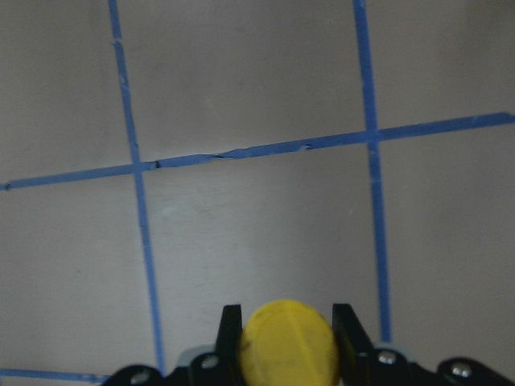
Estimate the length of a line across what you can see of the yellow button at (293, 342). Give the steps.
True size ≈ 3.5 cm
Edge pixels: (240, 342), (335, 342)
Size in pixels = 335 - 240 = 95 px
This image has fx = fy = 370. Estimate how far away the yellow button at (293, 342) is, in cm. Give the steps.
Depth = focal length × true size / size in pixels = 370 × 3.5 / 95 = 13.6 cm
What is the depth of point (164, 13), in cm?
36.6
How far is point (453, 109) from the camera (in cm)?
30.8
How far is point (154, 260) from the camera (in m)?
0.403
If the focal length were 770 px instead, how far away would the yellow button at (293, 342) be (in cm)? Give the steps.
Depth = focal length × true size / size in pixels = 770 × 3.5 / 95 = 28.4 cm
